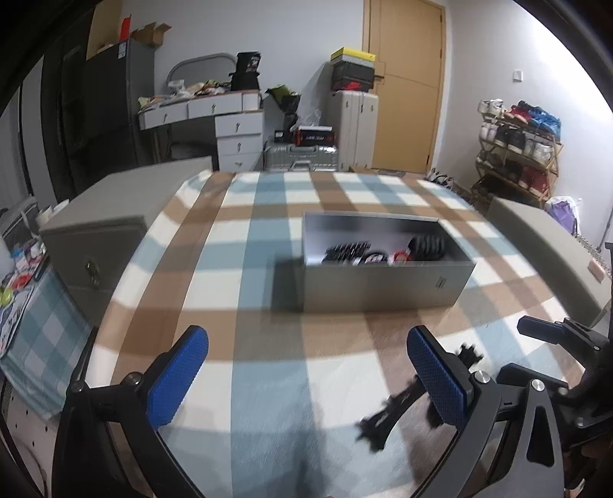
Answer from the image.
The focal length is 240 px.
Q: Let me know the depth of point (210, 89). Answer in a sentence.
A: It's about 1246 mm away.
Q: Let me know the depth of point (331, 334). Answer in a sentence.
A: It's about 212 mm away.
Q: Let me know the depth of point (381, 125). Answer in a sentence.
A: It's about 1909 mm away.
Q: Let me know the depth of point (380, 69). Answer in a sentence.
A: It's about 1543 mm away.
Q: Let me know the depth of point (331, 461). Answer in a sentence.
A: It's about 120 mm away.
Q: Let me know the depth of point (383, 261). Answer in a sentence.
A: It's about 236 mm away.
